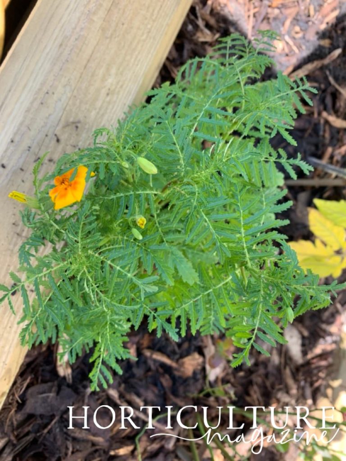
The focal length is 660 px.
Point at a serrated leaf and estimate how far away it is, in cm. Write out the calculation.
Pixel: (184, 267)
Endpoints: (172, 248), (194, 283)
Span in pixels = sqrt((194 - 172)^2 + (283 - 248)^2) = 41 px
Physical span ≈ 2.6 cm
Distance from the camera = focal length * physical span / span in pixels = 660 * 2.6 / 41 = 41.9 cm
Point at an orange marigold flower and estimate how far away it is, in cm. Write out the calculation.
Pixel: (69, 188)
Endpoints: (54, 209), (85, 167)
Span in pixels = sqrt((85 - 54)^2 + (209 - 167)^2) = 52 px
Physical span ≈ 3.2 cm
Distance from the camera = focal length * physical span / span in pixels = 660 * 3.2 / 52 = 40.6 cm
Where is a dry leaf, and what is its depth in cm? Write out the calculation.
Pixel: (190, 364)
Endpoints: (176, 373), (202, 356)
Span in pixels = sqrt((202 - 176)^2 + (373 - 356)^2) = 31 px
Physical span ≈ 2.9 cm
Distance from the camera = focal length * physical span / span in pixels = 660 * 2.9 / 31 = 61.7 cm
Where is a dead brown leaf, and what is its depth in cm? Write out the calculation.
Pixel: (159, 357)
Endpoints: (142, 349), (177, 365)
Span in pixels = sqrt((177 - 142)^2 + (365 - 349)^2) = 38 px
Physical span ≈ 3.6 cm
Distance from the camera = focal length * physical span / span in pixels = 660 * 3.6 / 38 = 62.5 cm
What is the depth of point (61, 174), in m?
0.41
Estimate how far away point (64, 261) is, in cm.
42.2
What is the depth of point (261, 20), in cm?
66.2
